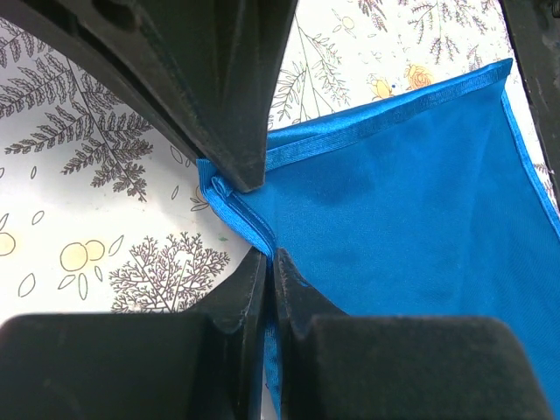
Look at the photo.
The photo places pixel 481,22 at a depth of 27.7 cm.
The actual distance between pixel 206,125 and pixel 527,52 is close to 32.8 cm.
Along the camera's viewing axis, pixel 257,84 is 11.6 cm out.
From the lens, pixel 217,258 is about 15.4 cm away.
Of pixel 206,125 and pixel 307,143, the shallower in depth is pixel 206,125.
